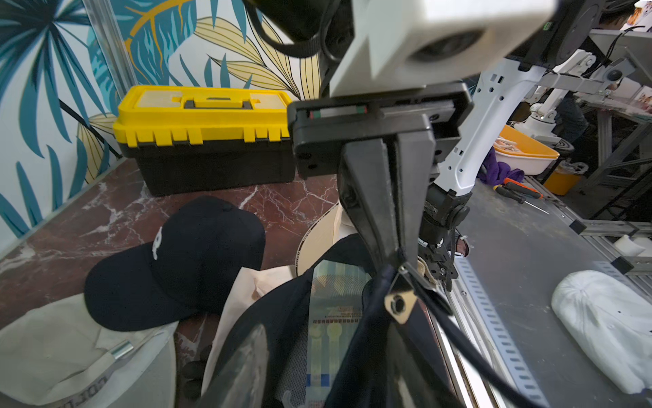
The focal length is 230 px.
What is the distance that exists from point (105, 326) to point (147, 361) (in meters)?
0.07

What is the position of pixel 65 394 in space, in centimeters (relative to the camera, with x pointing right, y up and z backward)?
(-26.2, -18.0, -22.9)

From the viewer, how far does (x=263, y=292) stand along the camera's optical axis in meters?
0.29

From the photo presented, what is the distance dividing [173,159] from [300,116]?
457mm

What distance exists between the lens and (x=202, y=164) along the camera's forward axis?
0.49 metres

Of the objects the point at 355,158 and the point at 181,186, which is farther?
the point at 181,186

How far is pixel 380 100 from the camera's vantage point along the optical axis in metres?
0.12

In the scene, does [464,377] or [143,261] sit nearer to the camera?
[464,377]

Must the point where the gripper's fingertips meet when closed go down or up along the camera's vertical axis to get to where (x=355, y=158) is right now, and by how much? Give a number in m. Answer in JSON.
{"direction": "up", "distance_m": 0.071}

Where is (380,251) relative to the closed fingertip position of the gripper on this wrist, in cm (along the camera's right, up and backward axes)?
(2.8, 2.8, -1.9)

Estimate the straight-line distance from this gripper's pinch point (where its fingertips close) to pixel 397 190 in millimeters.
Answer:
69

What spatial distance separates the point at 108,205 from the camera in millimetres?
474

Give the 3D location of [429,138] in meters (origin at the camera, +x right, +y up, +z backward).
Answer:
(0.052, 0.030, -0.114)

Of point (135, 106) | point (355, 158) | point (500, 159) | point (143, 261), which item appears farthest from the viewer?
point (500, 159)

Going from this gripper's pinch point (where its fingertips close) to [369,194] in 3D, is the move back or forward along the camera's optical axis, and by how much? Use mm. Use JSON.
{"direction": "forward", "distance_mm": 18}

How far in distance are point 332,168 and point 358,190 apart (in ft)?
0.11

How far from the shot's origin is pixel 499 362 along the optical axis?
1.166 feet

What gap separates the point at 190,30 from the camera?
1.807 feet

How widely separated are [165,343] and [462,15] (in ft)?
1.32

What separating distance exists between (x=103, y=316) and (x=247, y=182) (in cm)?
34.6

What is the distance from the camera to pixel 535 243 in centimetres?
57.4

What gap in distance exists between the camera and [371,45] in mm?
62

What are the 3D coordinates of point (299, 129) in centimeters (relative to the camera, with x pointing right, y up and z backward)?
(-1.3, 3.5, -11.6)

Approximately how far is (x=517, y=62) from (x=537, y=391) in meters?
0.44

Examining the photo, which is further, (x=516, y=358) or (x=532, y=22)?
(x=516, y=358)

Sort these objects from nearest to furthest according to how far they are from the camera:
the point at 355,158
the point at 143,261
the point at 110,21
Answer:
1. the point at 355,158
2. the point at 143,261
3. the point at 110,21

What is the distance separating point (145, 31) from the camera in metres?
0.55
